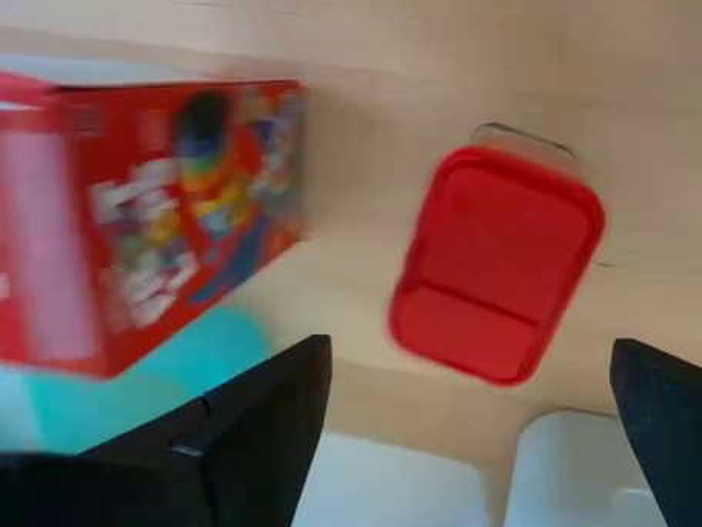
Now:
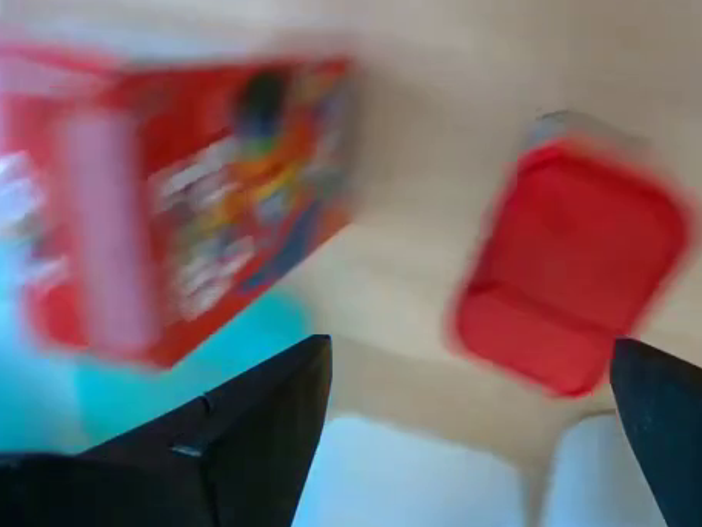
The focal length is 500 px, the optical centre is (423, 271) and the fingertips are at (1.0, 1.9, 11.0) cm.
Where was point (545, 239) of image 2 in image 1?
[467, 235]
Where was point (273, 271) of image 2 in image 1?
[223, 284]
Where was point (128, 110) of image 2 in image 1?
[62, 127]
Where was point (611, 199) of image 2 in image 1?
[524, 195]
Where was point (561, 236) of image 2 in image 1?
[480, 230]
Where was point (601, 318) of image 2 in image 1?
[525, 309]
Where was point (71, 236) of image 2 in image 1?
[9, 249]
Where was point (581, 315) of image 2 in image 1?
[507, 306]
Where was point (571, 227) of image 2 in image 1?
[489, 221]
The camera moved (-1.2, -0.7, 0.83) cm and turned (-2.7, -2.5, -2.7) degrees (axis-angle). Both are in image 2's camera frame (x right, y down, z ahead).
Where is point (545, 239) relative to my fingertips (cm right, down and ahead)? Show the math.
Same point in image 1: (467, 235)
Lens distortion: small
Without the rotation = (467, 235) rotated by (2.7, 2.5, 2.7) degrees = (492, 214)
Shift in x = 492 − 545 = -53 px
Pixels from centre = 492 − 423 = 69 px
Depth = (focal length × move right − pixels from centre × move ahead) / shift = (500 × (-1.2) − 69 × 0.83) / (-53) = (-600 − 57.27) / (-53) = -657.27 / (-53) = 12.4 cm
Right of the camera = (x − centre x) × depth / focal length = (545 − 423) × 12.4 / 500 = 3.0 cm
Down from the camera = (y − centre y) × depth / focal length = (239 − 271) × 12.4 / 500 = -0.8 cm
From the fingertips = (right, down, depth) − fingertips = (3.0, -0.8, 12.4) − (1.0, 1.9, 11.0) = (2.0, -2.7, 1.4) cm
Between the fingers? no
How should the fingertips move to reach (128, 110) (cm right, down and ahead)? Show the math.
Same point in image 1: (62, 127)
Lens distortion: small
Without the rotation = (62, 127) rotated by (2.7, 2.5, 2.7) degrees = (97, 90)
Shift in x = 97 − 128 = -31 px
Pixels from centre = 97 − 423 = -326 px
Depth = (focal length × move right − pixels from centre × move ahead) / shift = (500 × (-1.2) − (-326) × 0.83) / (-31) = (-600 − (-270.58)) / (-31) = -329.42 / (-31) = 10.6 cm
Right of the camera = (x − centre x) × depth / focal length = (128 − 423) × 10.6 / 500 = -6.3 cm
Down from the camera = (y − centre y) × depth / focal length = (110 − 271) × 10.6 / 500 = -3.4 cm
From the fingertips = (right, down, depth) − fingertips = (-6.3, -3.4, 10.6) − (1.0, 1.9, 11.0) = (-7.3, -5.3, -0.4) cm
Between the fingers? no
